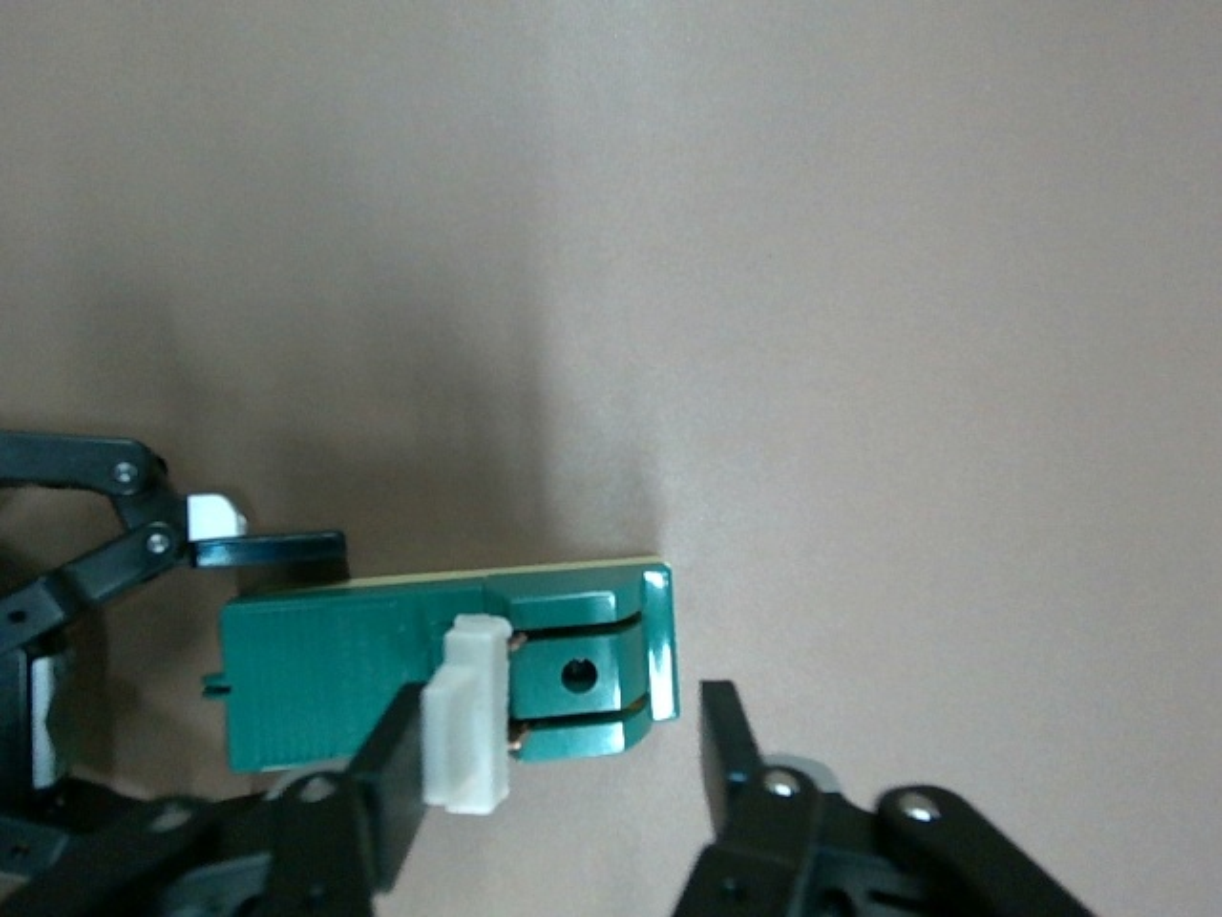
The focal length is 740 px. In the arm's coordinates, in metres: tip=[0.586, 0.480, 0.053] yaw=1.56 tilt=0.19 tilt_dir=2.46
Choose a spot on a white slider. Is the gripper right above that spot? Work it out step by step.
White slider: pixel (470, 736)
Spot straight below the gripper: (563, 707)
Gap right in the picture ~ -0.020 m
Gap up in the picture ~ 0.005 m (as if seen from straight overhead; perspective puts the point's pixel below the landing spot)
Picture right, in the arm's axes = (cos(yaw), sin(yaw)) = (cos(1.56), sin(1.56)) = (0.011, 1.000)
Picture up, in the arm's axes = (-sin(yaw), cos(yaw)) = (-1.000, 0.011)
Move = gap right * picture right + gap up * picture up = -0.020 * (0.011, 1.000) + 0.005 * (-1.000, 0.011) = (-0.005, -0.020) m
Goal = tip + move = (0.586, 0.480) + (-0.005, -0.020) = (0.581, 0.460) m
Distance to move = sqrt((-0.005)**2 + (-0.020)**2) = 0.021 m
Lined up (within 0.02 m)? 0.021 >= 0.02, so no
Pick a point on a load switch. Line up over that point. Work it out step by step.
Load switch: pixel (380, 669)
Spot straight below the gripper: (563, 707)
Gap right in the picture ~ -0.046 m
Gap up in the picture ~ 0.008 m
Picture right, in the arm's axes = (cos(yaw), sin(yaw)) = (cos(1.56), sin(1.56)) = (0.011, 1.000)
Picture up, in the arm's axes = (-sin(yaw), cos(yaw)) = (-1.000, 0.011)
Move = gap right * picture right + gap up * picture up = -0.046 * (0.011, 1.000) + 0.008 * (-1.000, 0.011) = (-0.009, -0.046) m
Goal = tip + move = (0.586, 0.480) + (-0.009, -0.046) = (0.577, 0.434) m
Distance to move = sqrt((-0.009)**2 + (-0.046)**2) = 0.047 m
Lined up to begin with (within 0.02 m)? 0.047 >= 0.02, so no
